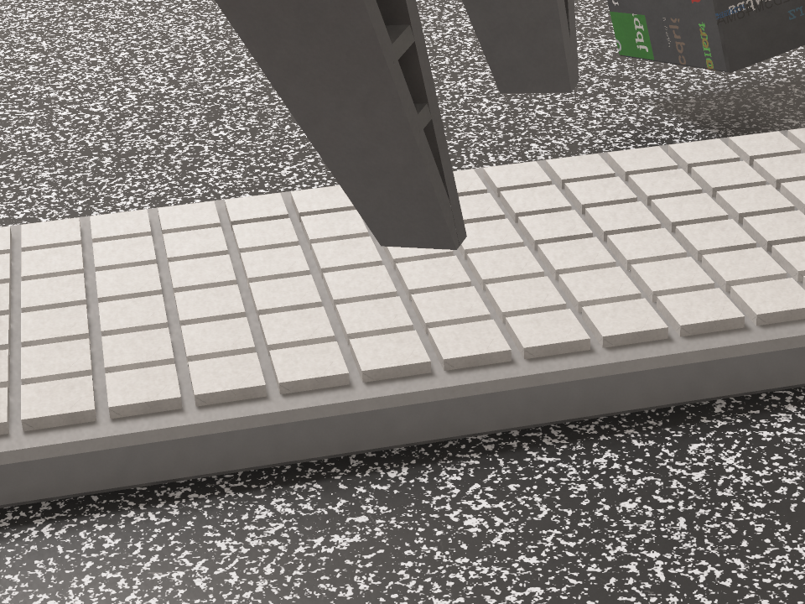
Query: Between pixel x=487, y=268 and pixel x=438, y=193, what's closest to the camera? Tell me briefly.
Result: Pixel x=438, y=193, it seems.
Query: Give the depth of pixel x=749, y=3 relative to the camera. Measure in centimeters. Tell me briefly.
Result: Around 50.3 centimetres.
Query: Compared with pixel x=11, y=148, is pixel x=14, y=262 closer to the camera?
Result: Yes.
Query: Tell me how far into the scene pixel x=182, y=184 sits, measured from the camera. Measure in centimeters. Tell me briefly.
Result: Pixel x=182, y=184 sits about 52.0 centimetres away.
